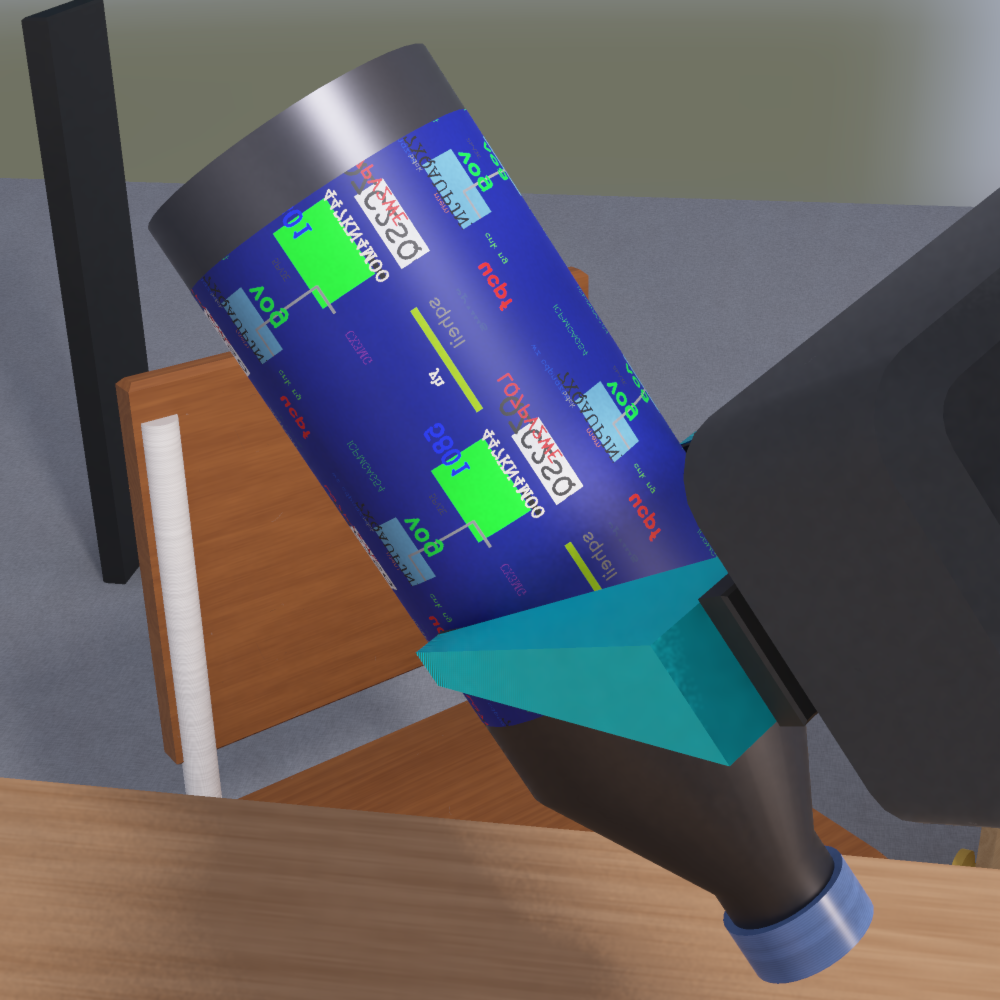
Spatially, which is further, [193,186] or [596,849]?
[596,849]

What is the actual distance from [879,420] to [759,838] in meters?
0.18

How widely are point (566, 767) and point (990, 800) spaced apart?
0.14 meters

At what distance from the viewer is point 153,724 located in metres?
2.17

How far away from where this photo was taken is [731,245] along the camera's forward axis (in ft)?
13.95

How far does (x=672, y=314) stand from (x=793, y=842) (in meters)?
3.48

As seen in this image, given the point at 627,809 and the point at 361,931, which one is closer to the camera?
the point at 627,809

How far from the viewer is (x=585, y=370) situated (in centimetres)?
29.0

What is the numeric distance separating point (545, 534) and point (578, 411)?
0.080 ft

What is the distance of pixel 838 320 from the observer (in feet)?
0.61

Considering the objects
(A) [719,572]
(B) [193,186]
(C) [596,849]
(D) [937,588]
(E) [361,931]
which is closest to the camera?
(D) [937,588]

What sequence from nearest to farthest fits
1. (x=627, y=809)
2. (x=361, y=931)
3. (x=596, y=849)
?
(x=627, y=809)
(x=361, y=931)
(x=596, y=849)

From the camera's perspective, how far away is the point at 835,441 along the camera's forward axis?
0.500 feet

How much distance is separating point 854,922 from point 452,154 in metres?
0.18

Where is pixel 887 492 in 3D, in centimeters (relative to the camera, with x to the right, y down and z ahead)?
(3.8, -0.1, 14.8)

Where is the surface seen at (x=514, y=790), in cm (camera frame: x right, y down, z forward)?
(1.2, 24.4, 126.8)

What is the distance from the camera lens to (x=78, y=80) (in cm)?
223.7

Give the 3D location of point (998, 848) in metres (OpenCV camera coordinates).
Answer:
(0.425, 0.297, 1.285)

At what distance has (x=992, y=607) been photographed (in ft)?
0.49

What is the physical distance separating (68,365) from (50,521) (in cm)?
81.2

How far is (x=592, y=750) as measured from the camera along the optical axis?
0.963 feet

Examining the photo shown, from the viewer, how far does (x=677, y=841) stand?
30.6cm
